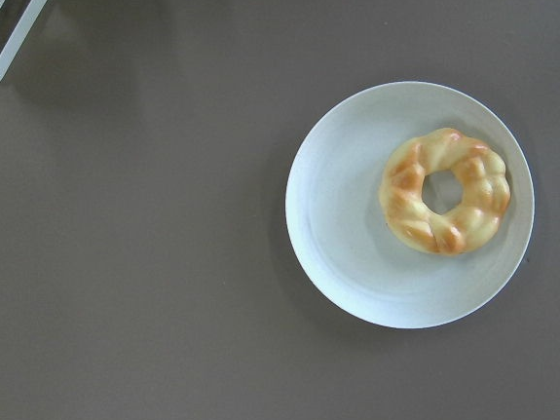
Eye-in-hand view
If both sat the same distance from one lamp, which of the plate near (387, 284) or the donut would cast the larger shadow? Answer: the plate
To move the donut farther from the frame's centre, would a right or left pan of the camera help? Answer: left
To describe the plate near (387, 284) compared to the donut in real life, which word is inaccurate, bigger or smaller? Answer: smaller
